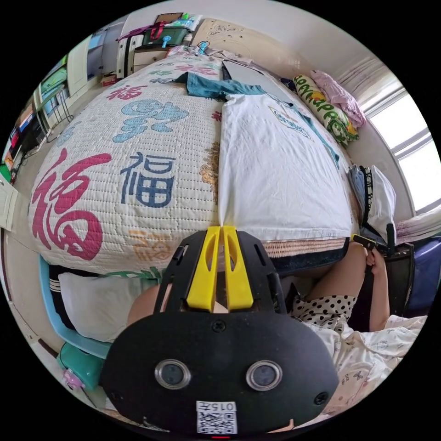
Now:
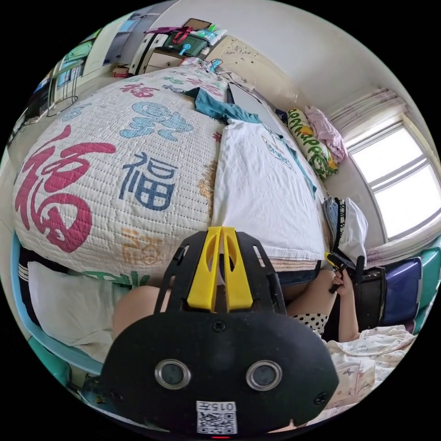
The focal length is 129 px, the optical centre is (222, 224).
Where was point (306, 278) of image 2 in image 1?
[333, 258]
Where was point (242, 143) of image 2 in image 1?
[246, 117]
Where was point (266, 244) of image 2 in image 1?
[285, 227]
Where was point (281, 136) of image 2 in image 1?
[291, 104]
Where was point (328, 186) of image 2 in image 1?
[351, 154]
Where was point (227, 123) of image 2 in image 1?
[225, 100]
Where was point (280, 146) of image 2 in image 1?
[291, 115]
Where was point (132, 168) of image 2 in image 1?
[129, 171]
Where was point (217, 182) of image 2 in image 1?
[221, 165]
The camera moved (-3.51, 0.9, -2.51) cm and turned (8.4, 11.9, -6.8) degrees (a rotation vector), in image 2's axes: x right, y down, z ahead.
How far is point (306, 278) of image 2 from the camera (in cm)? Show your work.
In image 1: (333, 258)
Lens distortion: too large to triangulate
Depth ≈ 49.0 cm
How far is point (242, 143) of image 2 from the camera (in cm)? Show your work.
In image 1: (246, 117)
Lens distortion: too large to triangulate
Depth ≈ 45.2 cm
